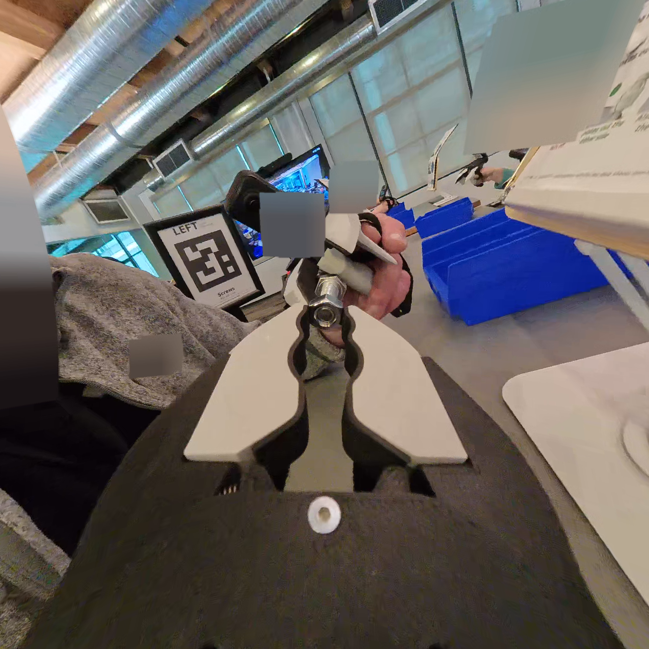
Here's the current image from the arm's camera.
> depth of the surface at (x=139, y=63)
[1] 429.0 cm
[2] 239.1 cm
[2] 239.1 cm
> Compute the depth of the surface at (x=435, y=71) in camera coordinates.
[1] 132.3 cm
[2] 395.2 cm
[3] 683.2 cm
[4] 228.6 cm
[2] 395.2 cm
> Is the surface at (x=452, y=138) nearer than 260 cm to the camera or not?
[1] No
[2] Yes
[1] No
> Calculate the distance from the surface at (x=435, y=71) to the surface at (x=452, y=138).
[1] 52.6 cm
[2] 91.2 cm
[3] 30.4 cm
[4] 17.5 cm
[2] 91.2 cm
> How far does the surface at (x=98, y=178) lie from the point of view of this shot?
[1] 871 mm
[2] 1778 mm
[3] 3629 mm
[3] 3629 mm
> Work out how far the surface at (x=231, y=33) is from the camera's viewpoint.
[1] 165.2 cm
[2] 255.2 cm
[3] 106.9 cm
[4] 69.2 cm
[2] 255.2 cm
